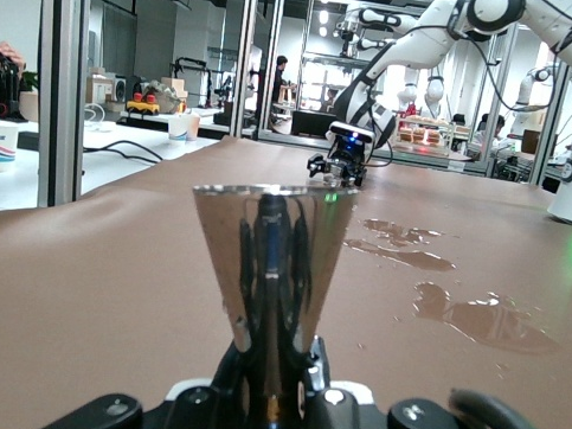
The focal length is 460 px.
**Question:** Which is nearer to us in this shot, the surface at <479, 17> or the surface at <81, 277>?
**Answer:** The surface at <81, 277>.

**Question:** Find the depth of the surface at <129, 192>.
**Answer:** 762 millimetres.

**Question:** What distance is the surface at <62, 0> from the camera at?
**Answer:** 543 millimetres.

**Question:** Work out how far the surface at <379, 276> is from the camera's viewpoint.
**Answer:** 560 millimetres.

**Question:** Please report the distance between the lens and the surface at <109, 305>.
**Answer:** 403 millimetres.

